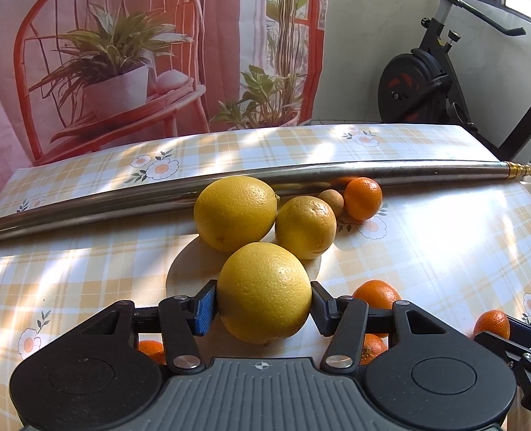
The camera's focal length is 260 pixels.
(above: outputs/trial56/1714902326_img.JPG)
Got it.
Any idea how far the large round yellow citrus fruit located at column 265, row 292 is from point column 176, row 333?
About 5 cm
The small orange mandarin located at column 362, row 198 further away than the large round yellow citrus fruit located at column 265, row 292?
Yes
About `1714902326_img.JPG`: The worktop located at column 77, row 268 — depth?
About 17 cm
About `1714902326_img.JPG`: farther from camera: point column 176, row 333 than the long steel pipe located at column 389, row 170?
No
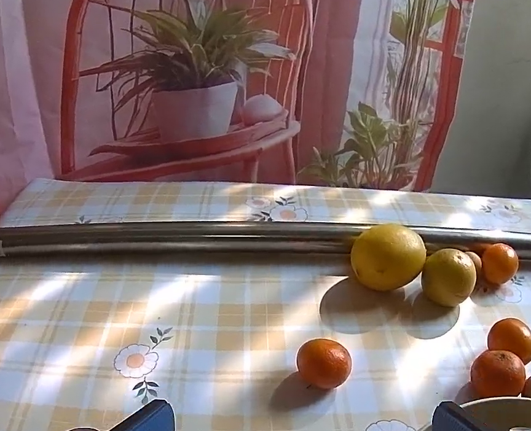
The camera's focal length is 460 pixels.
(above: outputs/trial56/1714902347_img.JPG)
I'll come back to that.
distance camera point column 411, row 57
About 88 cm
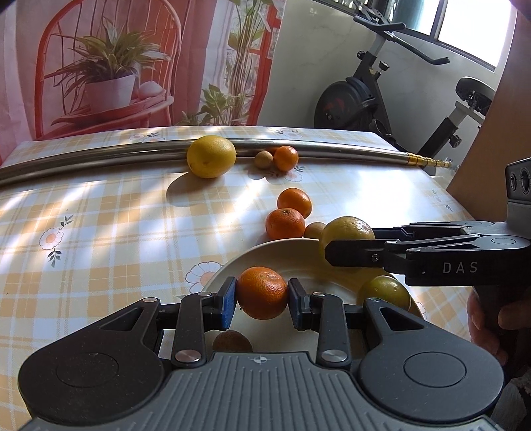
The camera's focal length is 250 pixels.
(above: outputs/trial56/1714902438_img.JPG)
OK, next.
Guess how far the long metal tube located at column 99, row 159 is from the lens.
About 27 cm
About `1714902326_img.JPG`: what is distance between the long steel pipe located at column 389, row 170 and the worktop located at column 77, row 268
About 30 cm
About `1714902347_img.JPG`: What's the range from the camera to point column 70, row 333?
About 31 cm
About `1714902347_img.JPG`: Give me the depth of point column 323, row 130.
About 86 cm
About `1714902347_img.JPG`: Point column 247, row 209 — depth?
About 47 cm
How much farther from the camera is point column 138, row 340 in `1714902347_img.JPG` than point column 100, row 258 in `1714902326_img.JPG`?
12 cm
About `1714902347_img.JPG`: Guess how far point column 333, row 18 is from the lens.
About 73 cm
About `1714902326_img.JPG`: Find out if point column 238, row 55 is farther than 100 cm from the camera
No
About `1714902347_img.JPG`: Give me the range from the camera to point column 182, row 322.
About 32 cm
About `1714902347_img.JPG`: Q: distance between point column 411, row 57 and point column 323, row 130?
About 26 cm
